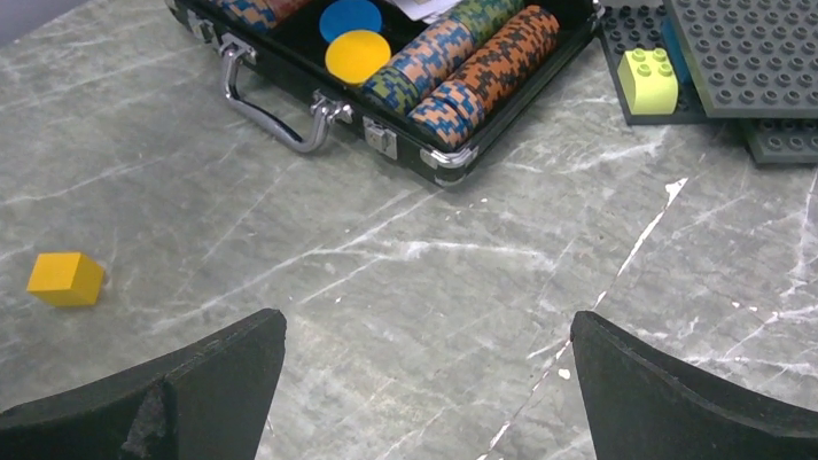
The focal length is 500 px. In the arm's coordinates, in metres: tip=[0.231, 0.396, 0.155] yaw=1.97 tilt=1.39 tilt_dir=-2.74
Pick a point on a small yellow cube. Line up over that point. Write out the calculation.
Small yellow cube: pixel (65, 275)
Spot straight below the gripper: (439, 423)
Error right in the picture ≈ -0.218 m
Error up in the picture ≈ 0.076 m
Picture right, in the arm's axes = (cos(yaw), sin(yaw)) = (cos(1.97), sin(1.97)) = (-0.389, 0.921)
Picture up, in the arm's axes = (-sin(yaw), cos(yaw)) = (-0.921, -0.389)
Move = error right × picture right + error up × picture up = -0.218 × (-0.389, 0.921) + 0.076 × (-0.921, -0.389) = (0.015, -0.230) m
New position = tip + move = (0.231, 0.396) + (0.015, -0.230) = (0.246, 0.166) m
Length of the move = √(0.015² + (-0.230)²) = 0.230 m
Lined up to begin with (within 0.02 m)? 0.230 ≥ 0.02, so no
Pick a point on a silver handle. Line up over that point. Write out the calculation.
Silver handle: pixel (329, 111)
Spot straight below the gripper: (439, 423)
Error right in the picture ≈ -0.075 m
Error up in the picture ≈ 0.196 m
Picture right, in the arm's axes = (cos(yaw), sin(yaw)) = (cos(1.97), sin(1.97)) = (-0.389, 0.921)
Picture up, in the arm's axes = (-sin(yaw), cos(yaw)) = (-0.921, -0.389)
Move = error right × picture right + error up × picture up = -0.075 × (-0.389, 0.921) + 0.196 × (-0.921, -0.389) = (-0.151, -0.145) m
New position = tip + move = (0.231, 0.396) + (-0.151, -0.145) = (0.080, 0.251) m
Length of the move = √((-0.151)² + (-0.145)²) = 0.209 m
Lined up to begin with (within 0.02 m)? 0.209 ≥ 0.02, so no
